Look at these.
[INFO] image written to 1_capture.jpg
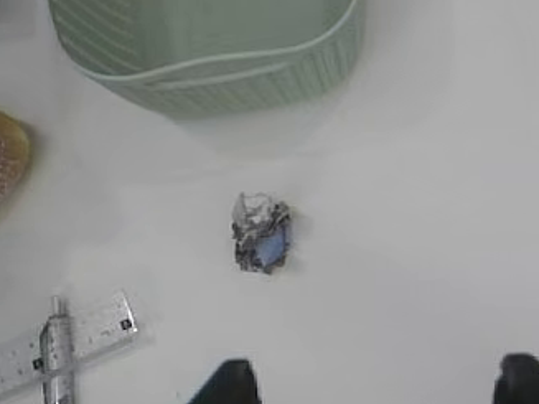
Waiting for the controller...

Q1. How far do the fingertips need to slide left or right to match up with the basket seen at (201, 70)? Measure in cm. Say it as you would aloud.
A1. seven centimetres to the left

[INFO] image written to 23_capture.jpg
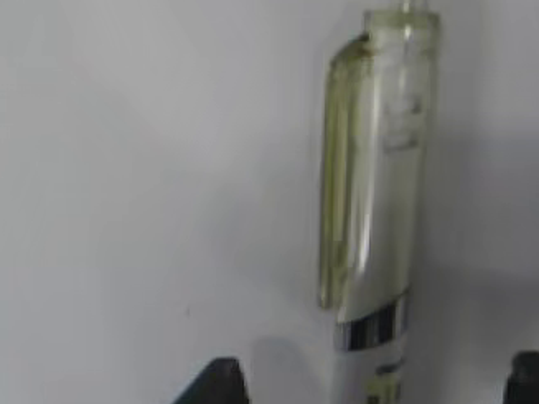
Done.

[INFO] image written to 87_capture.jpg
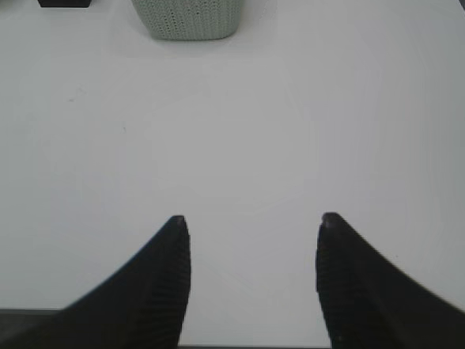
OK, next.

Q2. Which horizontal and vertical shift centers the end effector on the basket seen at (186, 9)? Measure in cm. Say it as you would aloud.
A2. seven centimetres to the left, then three centimetres up

